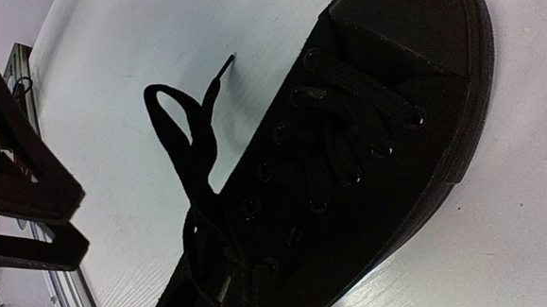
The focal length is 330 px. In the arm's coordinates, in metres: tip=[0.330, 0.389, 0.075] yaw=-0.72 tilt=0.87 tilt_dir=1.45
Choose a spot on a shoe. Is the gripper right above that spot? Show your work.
Shoe: at (364, 143)
Going straight down, the gripper lands at: (309, 254)
Offset right in the image ~ 0.026 m
Offset up in the image ~ 0.044 m
Image right, in the arm's axes = (cos(yaw), sin(yaw)) = (cos(-0.72), sin(-0.72)) = (0.752, -0.659)
Image up, in the arm's axes = (-sin(yaw), cos(yaw)) = (0.659, 0.752)
Move = offset right * image right + offset up * image up = 0.026 * (0.752, -0.659) + 0.044 * (0.659, 0.752) = (0.049, 0.016) m
Target = tip + move = (0.330, 0.389) + (0.049, 0.016) = (0.379, 0.405) m
Length of the move = sqrt(0.049**2 + 0.016**2) = 0.052 m
Lined up (within 0.02 m)? 0.052 >= 0.02, so no
